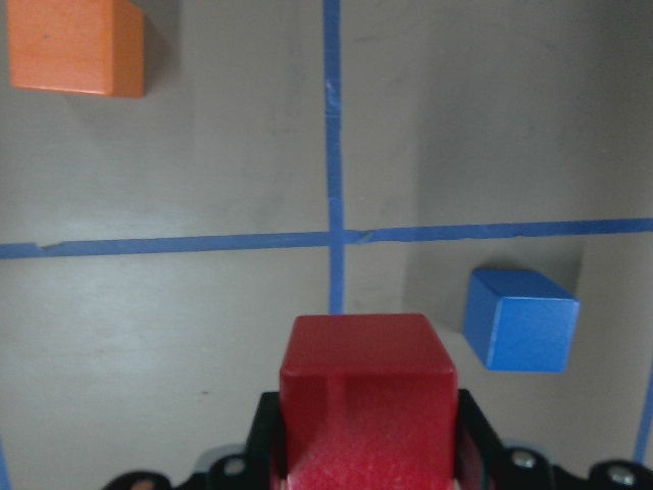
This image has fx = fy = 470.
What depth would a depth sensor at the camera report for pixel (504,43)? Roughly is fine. Looking through the camera, pixel (504,43) is about 11 inches away.
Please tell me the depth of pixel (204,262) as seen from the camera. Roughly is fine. The camera is separated from pixel (204,262) by 12 inches.
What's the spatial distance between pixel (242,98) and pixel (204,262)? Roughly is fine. Pixel (242,98) and pixel (204,262) are 4 inches apart.
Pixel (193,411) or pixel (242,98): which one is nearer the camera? Between pixel (242,98) and pixel (193,411), the nearer to the camera turns out to be pixel (242,98).
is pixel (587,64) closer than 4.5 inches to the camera Nope
